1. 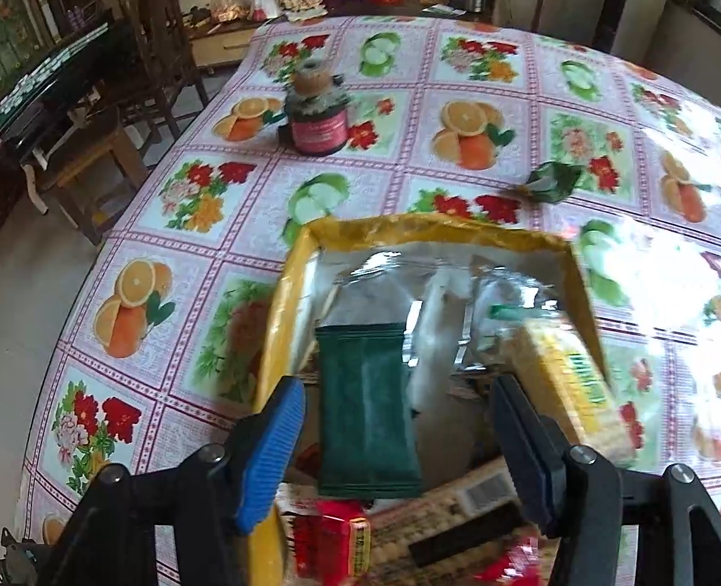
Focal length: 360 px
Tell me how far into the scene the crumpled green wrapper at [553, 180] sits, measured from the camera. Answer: Roughly 24cm.
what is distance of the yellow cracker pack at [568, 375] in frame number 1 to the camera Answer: 15cm, roughly.
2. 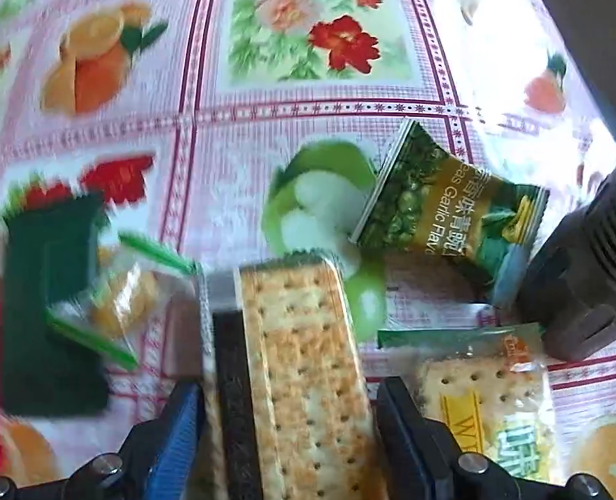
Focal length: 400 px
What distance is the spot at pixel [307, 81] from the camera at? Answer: I'd say 18cm.
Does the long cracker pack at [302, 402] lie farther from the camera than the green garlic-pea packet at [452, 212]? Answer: no
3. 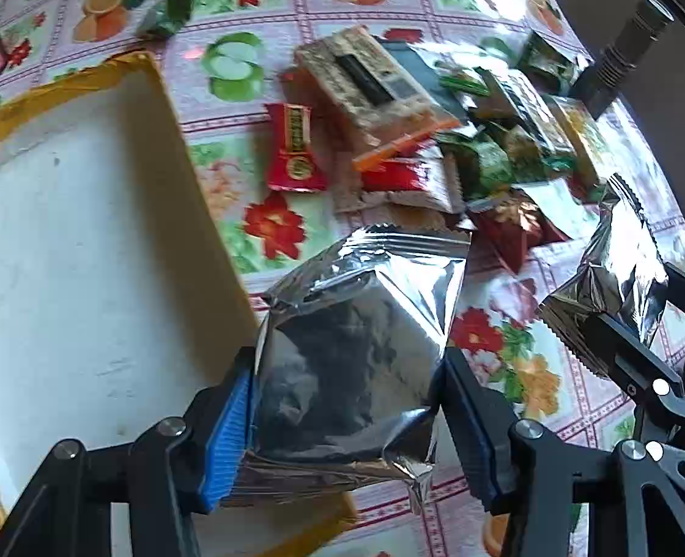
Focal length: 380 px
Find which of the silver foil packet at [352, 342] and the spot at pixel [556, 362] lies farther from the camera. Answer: It's the spot at pixel [556, 362].
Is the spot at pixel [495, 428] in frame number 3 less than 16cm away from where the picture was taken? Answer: yes
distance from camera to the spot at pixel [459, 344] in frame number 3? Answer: Around 20cm.
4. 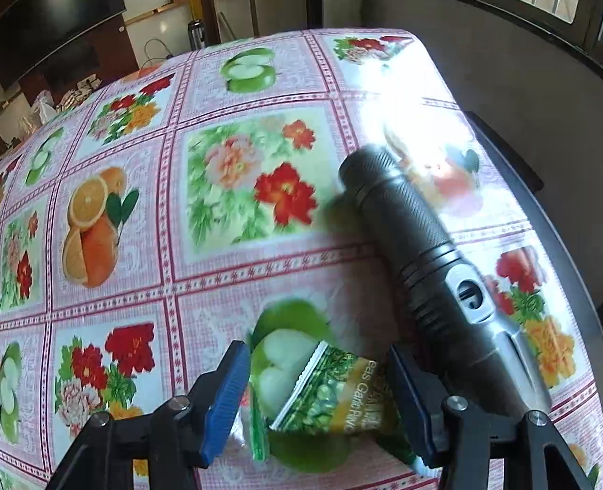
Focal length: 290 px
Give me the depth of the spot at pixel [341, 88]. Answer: Close to 19cm.
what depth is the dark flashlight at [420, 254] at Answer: Roughly 12cm from the viewpoint.
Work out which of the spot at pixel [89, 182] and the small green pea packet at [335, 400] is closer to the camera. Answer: the small green pea packet at [335, 400]
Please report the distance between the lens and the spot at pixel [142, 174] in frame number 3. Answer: Its depth is about 19cm.
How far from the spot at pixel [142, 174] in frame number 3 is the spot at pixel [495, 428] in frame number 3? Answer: About 22cm apart.
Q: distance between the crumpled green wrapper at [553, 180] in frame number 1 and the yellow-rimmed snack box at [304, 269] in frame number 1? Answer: Approximately 20cm.
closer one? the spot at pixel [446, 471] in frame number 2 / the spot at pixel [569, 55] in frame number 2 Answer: The spot at pixel [446, 471] in frame number 2 is in front.
